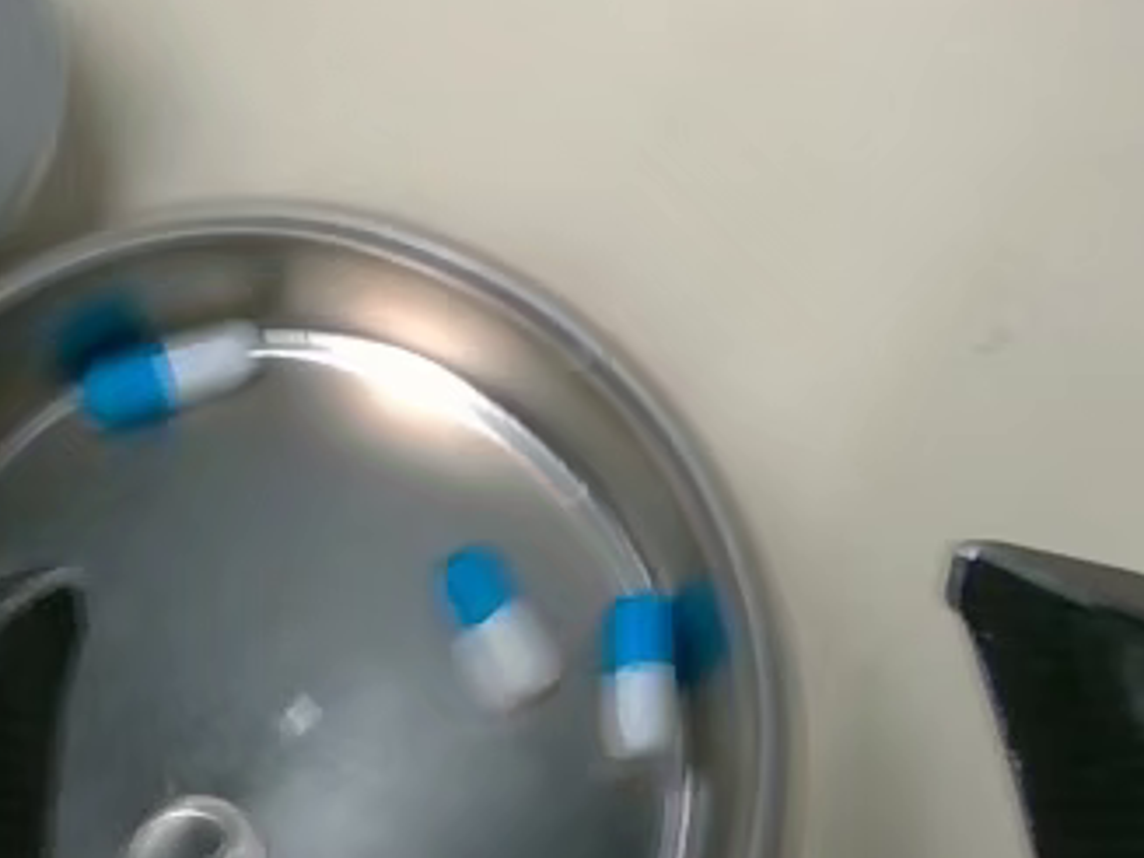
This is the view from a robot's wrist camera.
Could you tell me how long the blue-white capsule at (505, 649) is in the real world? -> approximately 2.0cm
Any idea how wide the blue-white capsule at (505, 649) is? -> approximately 1.0cm
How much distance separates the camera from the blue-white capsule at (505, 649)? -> approximately 16.2cm
